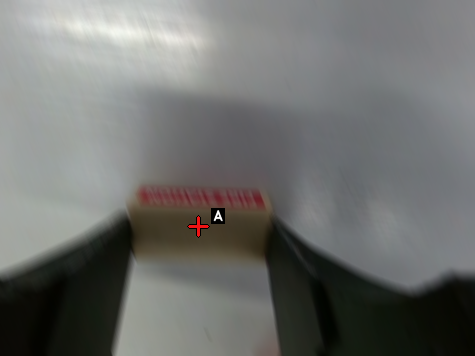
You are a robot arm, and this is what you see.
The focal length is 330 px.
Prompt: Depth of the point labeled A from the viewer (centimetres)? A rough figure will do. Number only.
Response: 13

